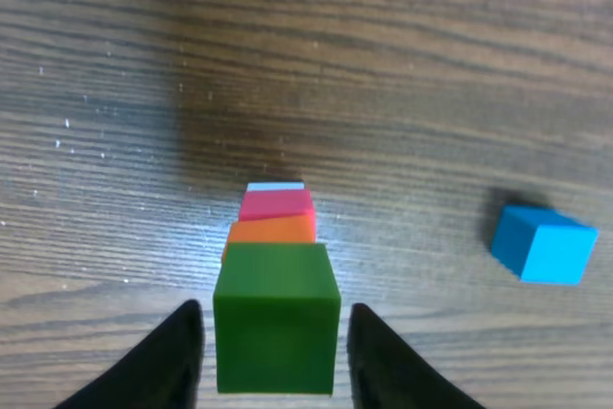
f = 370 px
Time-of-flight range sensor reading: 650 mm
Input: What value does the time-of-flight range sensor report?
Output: The time-of-flight range sensor reports 650 mm.
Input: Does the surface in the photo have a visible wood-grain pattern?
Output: Yes, it does.
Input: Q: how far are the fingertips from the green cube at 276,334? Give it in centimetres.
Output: 1.6
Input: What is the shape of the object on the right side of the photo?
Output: A cube
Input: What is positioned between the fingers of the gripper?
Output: A green block
